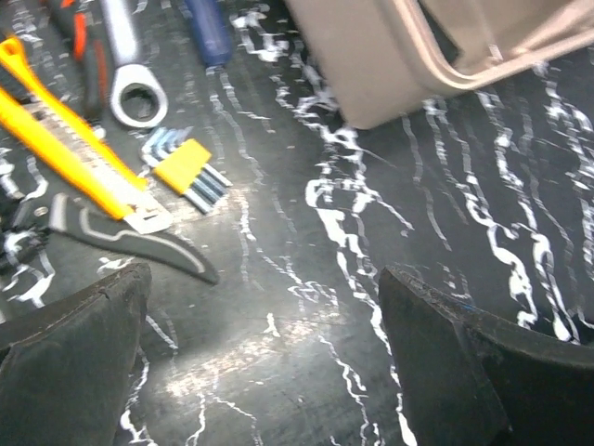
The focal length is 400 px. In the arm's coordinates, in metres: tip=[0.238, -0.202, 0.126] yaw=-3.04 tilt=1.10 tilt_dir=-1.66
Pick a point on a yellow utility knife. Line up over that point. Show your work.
Yellow utility knife: pixel (2, 84)
Where the gripper would land: (204, 287)
Gap right in the image ≈ -0.118 m
Gap up in the image ≈ 0.106 m
Image right, in the arm's axes = (cos(yaw), sin(yaw)) = (cos(-3.04), sin(-3.04)) = (-0.995, -0.101)
Image up, in the arm's axes = (-sin(yaw), cos(yaw)) = (0.101, -0.995)
Move = gap right × image right + gap up × image up = -0.118 × (-0.995, -0.101) + 0.106 × (0.101, -0.995) = (0.128, -0.094) m
Target = tip + move = (0.238, -0.202) + (0.128, -0.094) = (0.366, -0.296) m
Distance to move = √(0.128² + (-0.094)²) = 0.159 m
Already lined up (within 0.02 m)? 0.159 ≥ 0.02, so no
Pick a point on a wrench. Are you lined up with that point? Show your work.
Wrench: pixel (133, 76)
Where the gripper would land: (204, 287)
Gap right in the image ≈ -0.050 m
Gap up in the image ≈ 0.127 m
Image right, in the arm's axes = (cos(yaw), sin(yaw)) = (cos(-3.04), sin(-3.04)) = (-0.995, -0.101)
Image up, in the arm's axes = (-sin(yaw), cos(yaw)) = (0.101, -0.995)
Move = gap right × image right + gap up × image up = -0.050 × (-0.995, -0.101) + 0.127 × (0.101, -0.995) = (0.063, -0.121) m
Target = tip + move = (0.238, -0.202) + (0.063, -0.121) = (0.301, -0.323) m
Distance to move = √(0.063² + (-0.121)²) = 0.136 m
Lined up (within 0.02 m)? 0.136 ≥ 0.02, so no
